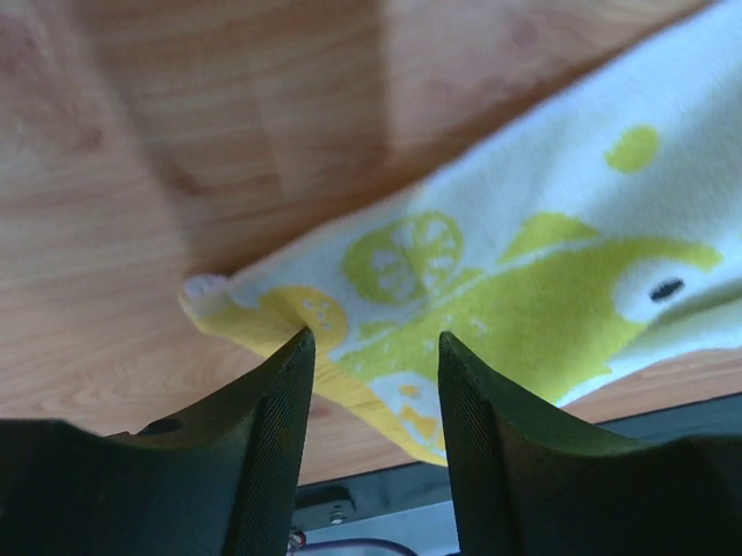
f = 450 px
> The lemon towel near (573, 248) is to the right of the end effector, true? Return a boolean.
true
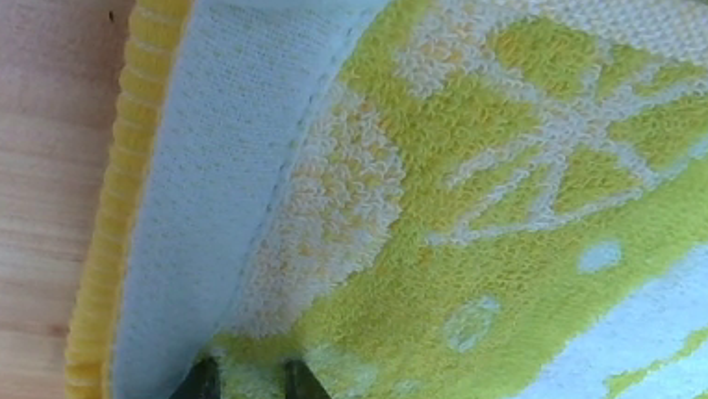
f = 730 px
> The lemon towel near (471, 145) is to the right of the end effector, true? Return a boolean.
true
